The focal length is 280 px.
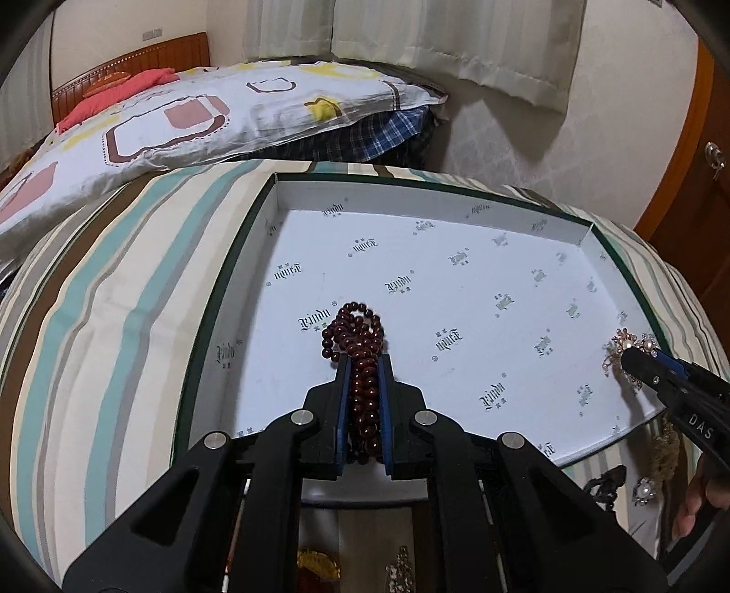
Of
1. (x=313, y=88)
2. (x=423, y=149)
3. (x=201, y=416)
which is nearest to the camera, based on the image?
(x=201, y=416)

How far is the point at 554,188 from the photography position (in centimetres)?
66.5

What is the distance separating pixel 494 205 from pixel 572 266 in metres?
0.11

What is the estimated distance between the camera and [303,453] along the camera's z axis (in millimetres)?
64

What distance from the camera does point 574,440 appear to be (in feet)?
0.38

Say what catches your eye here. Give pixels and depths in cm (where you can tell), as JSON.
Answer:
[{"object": "bed", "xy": [182, 114], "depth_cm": 38.2}, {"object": "striped cloth", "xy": [114, 319]}, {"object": "shallow white box lid", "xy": [456, 283], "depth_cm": 18.9}, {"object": "dark red bead bracelet", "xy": [358, 333]}]

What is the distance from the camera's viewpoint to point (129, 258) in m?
0.17

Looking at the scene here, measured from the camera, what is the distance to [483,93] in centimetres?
63.6

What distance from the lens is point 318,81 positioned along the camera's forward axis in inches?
22.19

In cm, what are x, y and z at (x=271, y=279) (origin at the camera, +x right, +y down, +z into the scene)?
(-6.0, -0.9, 17.3)

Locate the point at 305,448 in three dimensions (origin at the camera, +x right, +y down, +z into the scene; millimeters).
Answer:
(-16, 41, 65)

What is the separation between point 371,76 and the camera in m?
0.66

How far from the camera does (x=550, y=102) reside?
0.48 meters

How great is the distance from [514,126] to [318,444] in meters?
0.91

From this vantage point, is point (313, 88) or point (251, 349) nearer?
point (251, 349)

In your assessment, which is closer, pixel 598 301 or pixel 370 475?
pixel 370 475

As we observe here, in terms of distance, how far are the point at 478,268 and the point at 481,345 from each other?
2.71 inches

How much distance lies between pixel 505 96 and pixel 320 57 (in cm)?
75.4
